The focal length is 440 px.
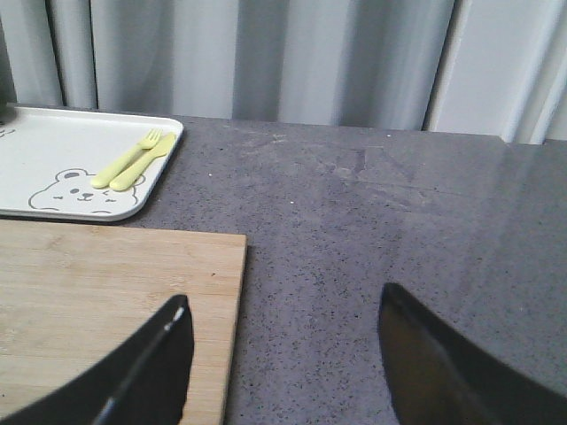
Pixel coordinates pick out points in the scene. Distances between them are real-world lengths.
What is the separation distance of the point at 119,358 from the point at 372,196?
48.6 centimetres

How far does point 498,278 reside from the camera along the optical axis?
0.428 metres

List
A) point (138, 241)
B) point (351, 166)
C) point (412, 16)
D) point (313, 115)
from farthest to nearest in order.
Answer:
point (313, 115)
point (412, 16)
point (351, 166)
point (138, 241)

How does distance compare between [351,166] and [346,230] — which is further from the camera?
[351,166]

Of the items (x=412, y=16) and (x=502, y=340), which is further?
(x=412, y=16)

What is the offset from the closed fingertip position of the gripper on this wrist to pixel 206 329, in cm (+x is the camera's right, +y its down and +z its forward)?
(-5.9, 6.4, 21.4)

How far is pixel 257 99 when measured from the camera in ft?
2.417

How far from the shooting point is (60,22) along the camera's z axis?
66.2 cm

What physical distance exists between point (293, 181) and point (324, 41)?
261 mm

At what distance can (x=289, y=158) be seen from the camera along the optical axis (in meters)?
0.614

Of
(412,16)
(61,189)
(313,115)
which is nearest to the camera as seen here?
(61,189)

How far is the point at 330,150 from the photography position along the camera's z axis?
2.124 ft

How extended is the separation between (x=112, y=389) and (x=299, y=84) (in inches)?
27.15

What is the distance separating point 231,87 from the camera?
72.8cm

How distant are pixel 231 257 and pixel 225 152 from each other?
0.252 m

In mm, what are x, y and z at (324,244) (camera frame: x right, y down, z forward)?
(46, 44, 454)

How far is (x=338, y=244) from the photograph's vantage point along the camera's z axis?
0.455 m

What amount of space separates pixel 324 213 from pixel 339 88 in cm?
30.1

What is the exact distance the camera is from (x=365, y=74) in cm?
71.1

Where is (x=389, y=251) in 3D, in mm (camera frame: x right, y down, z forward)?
(112, 51, 453)

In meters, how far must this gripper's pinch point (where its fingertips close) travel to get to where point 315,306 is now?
0.270

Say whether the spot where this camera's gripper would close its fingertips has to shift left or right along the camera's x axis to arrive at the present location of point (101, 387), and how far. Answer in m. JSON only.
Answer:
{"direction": "left", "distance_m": 0.032}

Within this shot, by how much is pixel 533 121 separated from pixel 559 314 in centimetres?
41.6

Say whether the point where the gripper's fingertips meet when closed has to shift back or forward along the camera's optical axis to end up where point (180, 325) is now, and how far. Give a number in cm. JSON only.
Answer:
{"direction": "back", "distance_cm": 1.9}

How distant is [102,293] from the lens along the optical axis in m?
0.355

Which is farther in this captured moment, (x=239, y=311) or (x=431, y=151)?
(x=431, y=151)

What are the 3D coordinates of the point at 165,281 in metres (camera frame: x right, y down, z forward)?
(-0.098, 0.067, 0.370)
